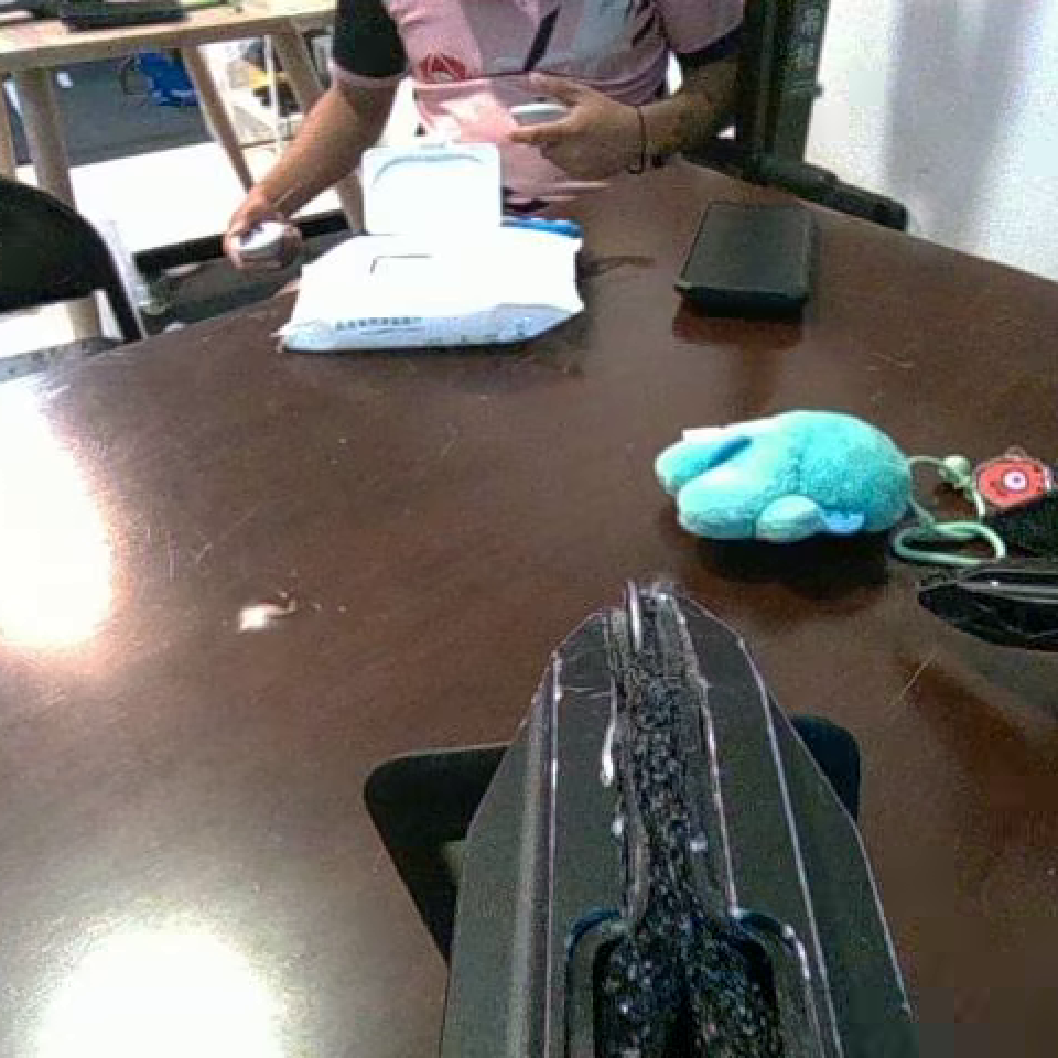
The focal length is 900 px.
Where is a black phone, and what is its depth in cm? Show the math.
Pixel: (748, 265)
Opposite edges: (689, 257), (813, 262)
Size in the image = √((813 − 689)² + (262 − 257)²) = 124 px
Real size ≈ 7.3 cm
Distance = focal length × real size / size in the image = 900 × 7.3 / 124 = 53.0 cm
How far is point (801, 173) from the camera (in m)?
0.954
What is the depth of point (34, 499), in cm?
39.9
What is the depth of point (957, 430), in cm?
41.7
